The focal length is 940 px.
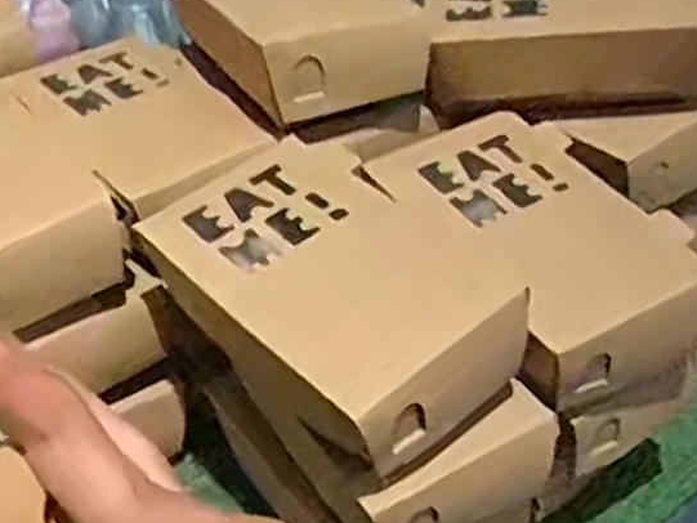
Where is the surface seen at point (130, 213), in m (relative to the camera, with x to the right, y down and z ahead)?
(-0.098, -0.022, 0.419)

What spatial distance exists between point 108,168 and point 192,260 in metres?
0.08

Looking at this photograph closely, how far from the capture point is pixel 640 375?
1.429 ft

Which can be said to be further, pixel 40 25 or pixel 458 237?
pixel 40 25

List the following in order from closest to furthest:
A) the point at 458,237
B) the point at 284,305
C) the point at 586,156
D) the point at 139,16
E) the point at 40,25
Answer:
the point at 284,305 < the point at 458,237 < the point at 586,156 < the point at 40,25 < the point at 139,16

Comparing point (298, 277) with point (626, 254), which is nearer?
point (298, 277)

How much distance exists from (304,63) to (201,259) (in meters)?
0.12

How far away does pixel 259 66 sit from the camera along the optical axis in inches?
17.69

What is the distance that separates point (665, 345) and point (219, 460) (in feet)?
0.75

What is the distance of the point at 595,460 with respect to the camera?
0.45 metres

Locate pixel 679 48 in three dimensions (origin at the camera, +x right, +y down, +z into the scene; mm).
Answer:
(164, -106, 475)

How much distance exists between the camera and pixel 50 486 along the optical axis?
7.62 inches

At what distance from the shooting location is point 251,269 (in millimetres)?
376

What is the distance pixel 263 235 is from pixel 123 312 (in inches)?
3.42

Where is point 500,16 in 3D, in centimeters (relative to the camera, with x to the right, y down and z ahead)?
(7.7, -12.4, 48.0)

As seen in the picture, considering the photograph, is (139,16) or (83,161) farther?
(139,16)

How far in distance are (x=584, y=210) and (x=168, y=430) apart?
23.1 centimetres

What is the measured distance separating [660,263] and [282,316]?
17.2 cm

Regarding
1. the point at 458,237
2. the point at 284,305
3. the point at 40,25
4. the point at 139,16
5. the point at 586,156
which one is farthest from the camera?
the point at 139,16

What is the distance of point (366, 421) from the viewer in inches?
12.94

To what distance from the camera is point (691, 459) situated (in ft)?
1.78

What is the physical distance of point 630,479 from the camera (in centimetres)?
51.5

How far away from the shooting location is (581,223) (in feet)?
1.39
